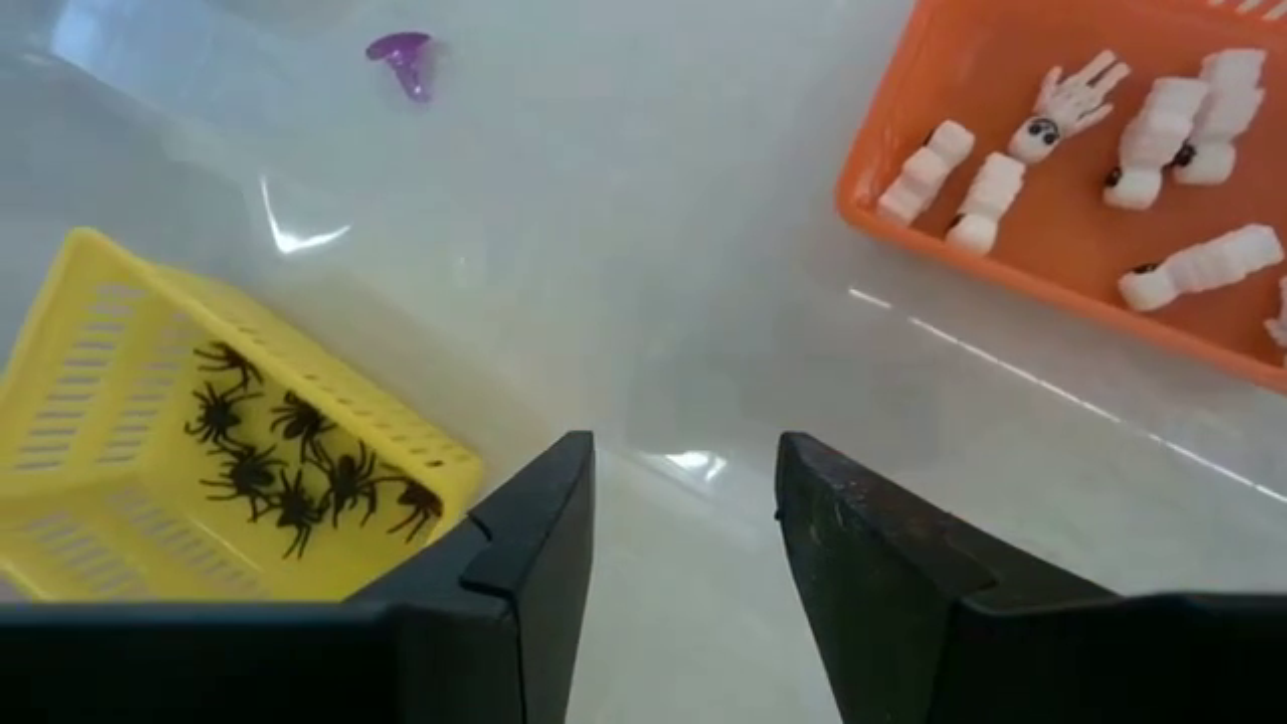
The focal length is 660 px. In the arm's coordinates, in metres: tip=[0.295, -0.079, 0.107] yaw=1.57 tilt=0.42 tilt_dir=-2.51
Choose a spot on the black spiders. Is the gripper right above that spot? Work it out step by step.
Black spiders: at (300, 509)
Going straight down, the gripper lands at: (757, 407)
Gap right in the image ≈ -0.169 m
Gap up in the image ≈ -0.042 m
Image right, in the arm's axes = (cos(yaw), sin(yaw)) = (cos(1.57), sin(1.57)) = (0.001, 1.000)
Image up, in the arm's axes = (-sin(yaw), cos(yaw)) = (-1.000, 0.001)
Move = gap right · image right + gap up · image up = -0.169 · (0.001, 1.000) + (-0.042) · (-1.000, 0.001) = (0.042, -0.169) m
Goal = tip + move = (0.295, -0.079) + (0.042, -0.169) = (0.337, -0.248) m
Distance to move = √(0.042² + (-0.169)²) = 0.174 m
Lined up (within 0.02 m)? 0.174 ≥ 0.02, so no
